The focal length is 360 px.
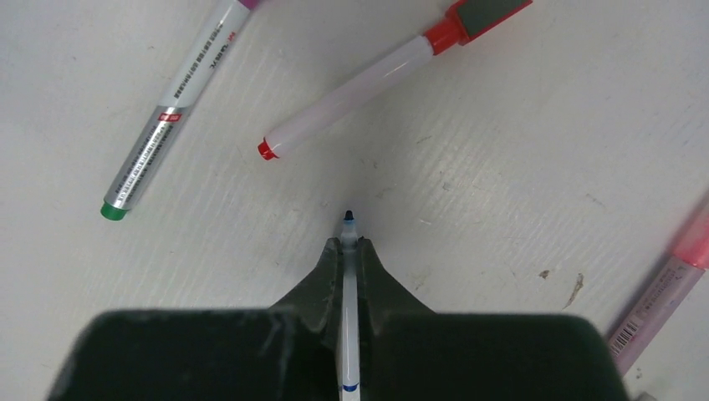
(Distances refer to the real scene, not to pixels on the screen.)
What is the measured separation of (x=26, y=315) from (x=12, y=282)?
17mm

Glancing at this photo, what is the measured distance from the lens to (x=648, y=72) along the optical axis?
12.9 centimetres

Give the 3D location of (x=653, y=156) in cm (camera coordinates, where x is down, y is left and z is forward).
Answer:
(-1.8, -11.5, 13.8)

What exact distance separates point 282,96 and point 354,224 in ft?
0.190

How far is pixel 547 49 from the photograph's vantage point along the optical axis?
0.129m

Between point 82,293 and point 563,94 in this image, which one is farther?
point 82,293

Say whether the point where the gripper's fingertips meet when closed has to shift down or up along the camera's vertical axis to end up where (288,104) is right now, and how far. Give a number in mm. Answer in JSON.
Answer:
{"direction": "up", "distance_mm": 56}

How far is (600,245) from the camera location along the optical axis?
149mm

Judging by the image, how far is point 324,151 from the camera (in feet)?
0.467

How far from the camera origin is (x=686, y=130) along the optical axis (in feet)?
0.442

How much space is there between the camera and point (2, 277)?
0.164m

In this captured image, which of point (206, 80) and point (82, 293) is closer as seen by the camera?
point (206, 80)

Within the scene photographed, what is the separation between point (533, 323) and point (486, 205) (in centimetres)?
11.8

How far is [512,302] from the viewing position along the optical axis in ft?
0.518

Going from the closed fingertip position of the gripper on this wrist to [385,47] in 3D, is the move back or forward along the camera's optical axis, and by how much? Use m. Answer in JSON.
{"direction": "back", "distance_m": 0.019}

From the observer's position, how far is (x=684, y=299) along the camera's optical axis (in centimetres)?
15.4

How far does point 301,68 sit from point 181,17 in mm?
47

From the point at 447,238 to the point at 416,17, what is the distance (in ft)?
0.280

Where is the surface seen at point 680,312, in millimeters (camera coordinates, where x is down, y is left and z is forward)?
(48, -142, 156)

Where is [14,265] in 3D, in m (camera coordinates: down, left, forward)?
(0.028, 0.155, 0.162)

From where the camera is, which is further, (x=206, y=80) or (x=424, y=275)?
(x=424, y=275)

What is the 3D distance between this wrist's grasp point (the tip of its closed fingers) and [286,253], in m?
0.029

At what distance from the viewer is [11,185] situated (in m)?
0.151

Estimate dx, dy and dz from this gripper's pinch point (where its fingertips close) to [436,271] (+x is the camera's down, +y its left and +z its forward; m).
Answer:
(0.012, -0.036, 0.006)

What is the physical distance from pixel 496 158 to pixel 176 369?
0.439 ft
